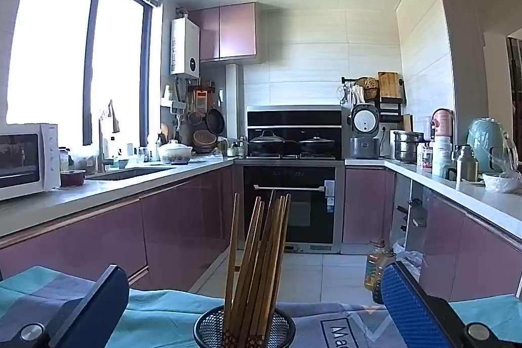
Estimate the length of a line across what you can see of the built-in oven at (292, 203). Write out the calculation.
Actual span ≈ 78.8 cm
Endpoints: (291, 250), (293, 160)
Apparent span = sqrt((293 - 291)^2 + (250 - 160)^2) = 90 px
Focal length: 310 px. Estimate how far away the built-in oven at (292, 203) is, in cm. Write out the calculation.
Depth = focal length * actual span / apparent span = 310 * 78.8 / 90 = 271.4 cm
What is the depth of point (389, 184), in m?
2.328
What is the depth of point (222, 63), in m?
2.996
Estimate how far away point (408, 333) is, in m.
0.083
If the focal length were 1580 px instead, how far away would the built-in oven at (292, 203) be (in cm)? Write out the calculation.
Depth = focal length * actual span / apparent span = 1580 * 78.8 / 90 = 1383.4 cm
